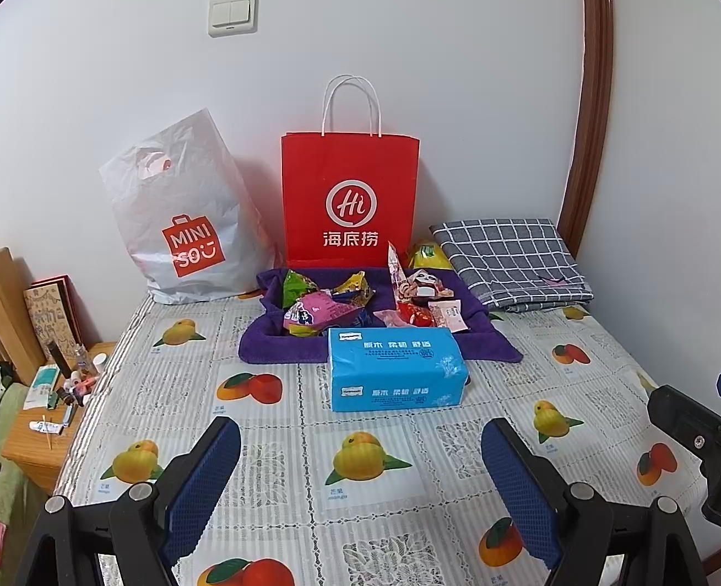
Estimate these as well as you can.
Query: In this image, is the table at [367, 498] over 35 centimetres away from the camera? Reply YES or NO.
Result: NO.
Query: Which one is less deep in the scene, the spot at pixel [328, 157] or the tissue pack at [395, 368]?
Result: The tissue pack at [395, 368].
Query: From where this photo was taken, how far away is the towel at [278, 348]?
Result: 42.1 centimetres.
Query: Seen from the camera, which is farther off, the spot at pixel [440, 487] or the spot at pixel [426, 394]?
Result: The spot at pixel [426, 394].
Query: How far off is the spot at pixel [617, 130] from whoever took this picture?
Result: 55.9 centimetres.
Query: Which one is closer up, the spot at pixel [444, 564] or the spot at pixel [560, 317]?
Result: The spot at pixel [444, 564].
Query: Please report the distance between the lens and the spot at pixel [223, 509].
Result: 24.5 centimetres.
